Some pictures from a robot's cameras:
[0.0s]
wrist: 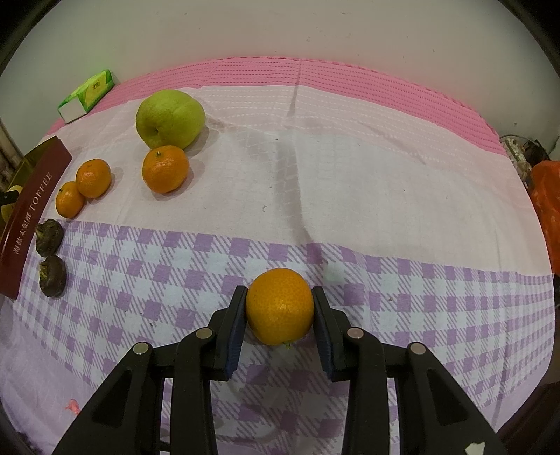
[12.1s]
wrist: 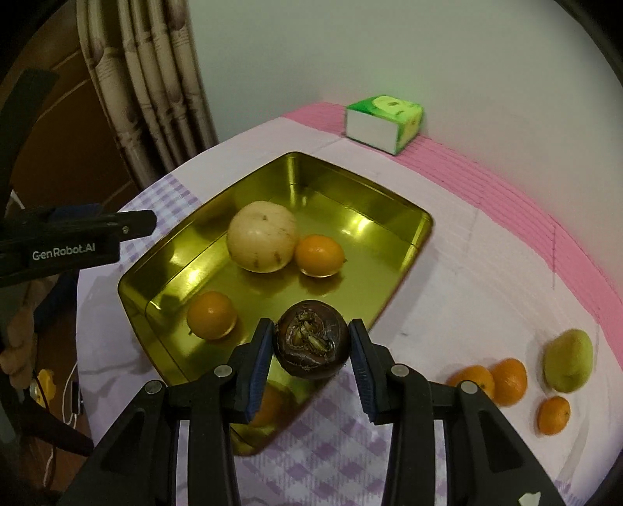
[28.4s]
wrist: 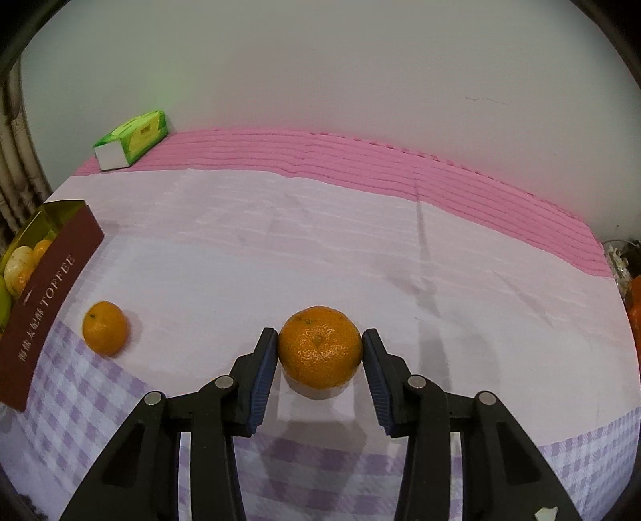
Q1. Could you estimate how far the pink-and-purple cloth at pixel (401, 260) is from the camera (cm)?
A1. Its depth is about 20.3cm.

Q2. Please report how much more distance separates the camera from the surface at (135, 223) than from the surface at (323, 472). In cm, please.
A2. My estimate is 11.3cm.

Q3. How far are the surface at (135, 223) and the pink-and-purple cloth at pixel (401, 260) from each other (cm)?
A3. I get 27.6cm.

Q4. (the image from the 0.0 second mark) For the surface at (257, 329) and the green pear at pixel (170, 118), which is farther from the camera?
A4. My answer is the green pear at pixel (170, 118).

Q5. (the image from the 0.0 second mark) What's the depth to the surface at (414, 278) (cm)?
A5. Maybe 13.4cm.

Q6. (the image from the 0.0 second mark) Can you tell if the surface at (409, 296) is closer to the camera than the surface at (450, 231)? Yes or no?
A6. yes

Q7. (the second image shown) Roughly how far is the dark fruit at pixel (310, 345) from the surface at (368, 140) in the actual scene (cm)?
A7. That's roughly 35.1cm.

